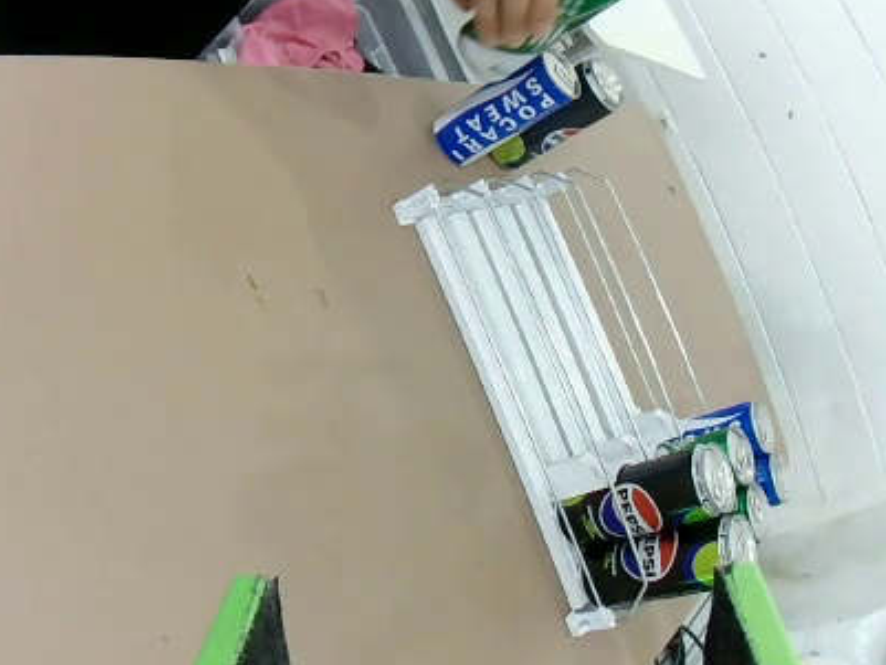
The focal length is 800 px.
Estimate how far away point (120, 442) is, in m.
0.409
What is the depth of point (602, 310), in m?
0.811
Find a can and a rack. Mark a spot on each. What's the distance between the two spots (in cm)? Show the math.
Can: pixel (498, 111), depth ≈ 66.4 cm
Rack: pixel (586, 374), depth ≈ 73.8 cm
Gap across the image ≈ 24.7 cm
Depth gap = 73.8 − 66.4 = 7.4 cm
Total distance = √(gap across the image² + depth gap²) = √(24.7² + 7.4²) = 25.8 cm
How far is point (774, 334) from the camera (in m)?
1.954
